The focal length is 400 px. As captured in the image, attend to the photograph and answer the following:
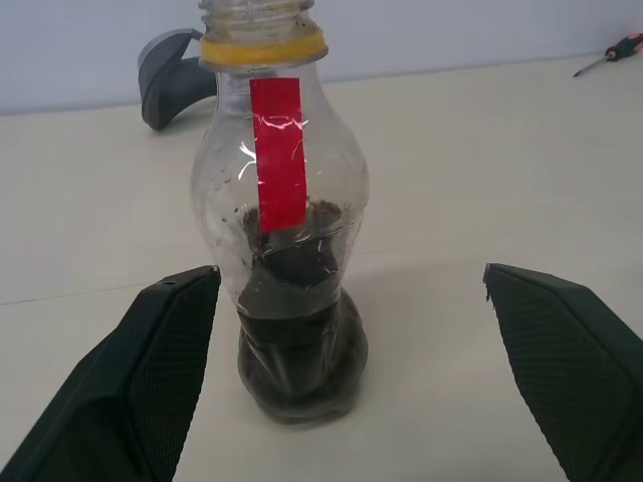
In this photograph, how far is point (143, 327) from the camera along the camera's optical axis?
0.067m

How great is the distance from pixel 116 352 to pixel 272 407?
112 millimetres

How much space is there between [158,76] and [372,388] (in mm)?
364

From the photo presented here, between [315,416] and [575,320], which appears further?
[315,416]

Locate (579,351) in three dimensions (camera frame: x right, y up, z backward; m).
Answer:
(0.044, -0.019, -0.067)

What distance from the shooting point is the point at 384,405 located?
0.586 feet

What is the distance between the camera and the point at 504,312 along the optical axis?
0.307ft

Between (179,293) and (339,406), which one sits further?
(339,406)

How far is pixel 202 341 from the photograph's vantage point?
88 mm

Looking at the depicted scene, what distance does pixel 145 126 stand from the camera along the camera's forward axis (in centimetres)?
44.0

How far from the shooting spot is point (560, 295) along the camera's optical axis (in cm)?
7.4

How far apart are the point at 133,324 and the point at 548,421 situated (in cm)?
8.0

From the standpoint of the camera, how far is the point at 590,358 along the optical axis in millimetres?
65

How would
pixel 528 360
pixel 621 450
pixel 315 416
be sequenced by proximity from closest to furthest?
pixel 621 450 < pixel 528 360 < pixel 315 416

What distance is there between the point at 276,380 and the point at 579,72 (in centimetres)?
57.7

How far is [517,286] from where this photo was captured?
87 millimetres

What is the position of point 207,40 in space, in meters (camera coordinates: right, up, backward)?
(-0.026, 0.046, -0.089)

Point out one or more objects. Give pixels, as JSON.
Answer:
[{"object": "bottle", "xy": [286, 231]}]
